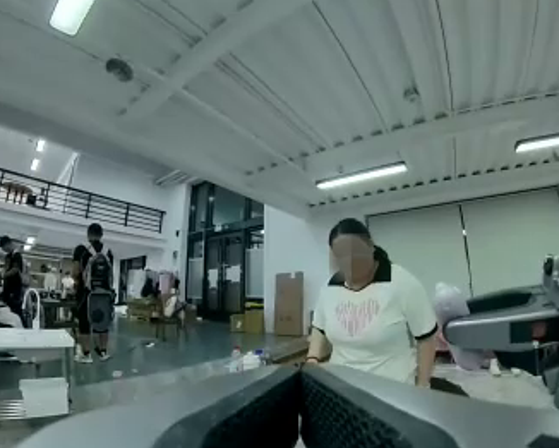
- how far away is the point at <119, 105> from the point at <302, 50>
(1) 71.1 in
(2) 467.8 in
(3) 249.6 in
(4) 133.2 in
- (1) 71.1 in
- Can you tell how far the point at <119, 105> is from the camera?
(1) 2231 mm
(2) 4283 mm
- (1) 2231 mm
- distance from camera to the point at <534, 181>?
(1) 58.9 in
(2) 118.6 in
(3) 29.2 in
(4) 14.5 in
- (2) 118.6 in
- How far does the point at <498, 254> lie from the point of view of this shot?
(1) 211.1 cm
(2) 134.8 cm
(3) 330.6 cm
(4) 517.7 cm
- (3) 330.6 cm
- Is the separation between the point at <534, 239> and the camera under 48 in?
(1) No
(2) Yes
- (1) No
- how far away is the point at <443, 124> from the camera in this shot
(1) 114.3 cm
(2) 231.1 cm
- (2) 231.1 cm
